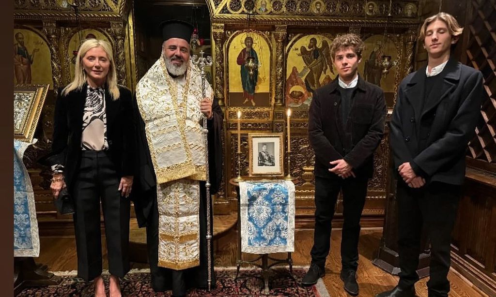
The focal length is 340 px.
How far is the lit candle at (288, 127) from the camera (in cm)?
278.3
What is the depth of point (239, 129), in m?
2.83
